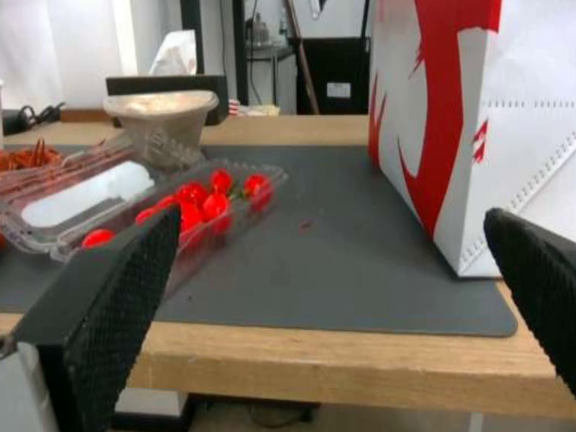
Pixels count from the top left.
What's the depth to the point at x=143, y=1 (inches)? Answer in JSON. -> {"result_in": 34.1}
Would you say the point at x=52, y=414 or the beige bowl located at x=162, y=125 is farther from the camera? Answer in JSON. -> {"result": "beige bowl located at x=162, y=125"}
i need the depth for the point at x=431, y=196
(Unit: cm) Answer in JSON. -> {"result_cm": 30.1}
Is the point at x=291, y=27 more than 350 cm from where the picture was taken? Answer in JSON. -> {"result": false}
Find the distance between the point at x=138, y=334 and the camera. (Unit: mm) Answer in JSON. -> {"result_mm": 97}
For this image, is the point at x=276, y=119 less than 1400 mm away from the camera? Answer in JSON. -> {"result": true}
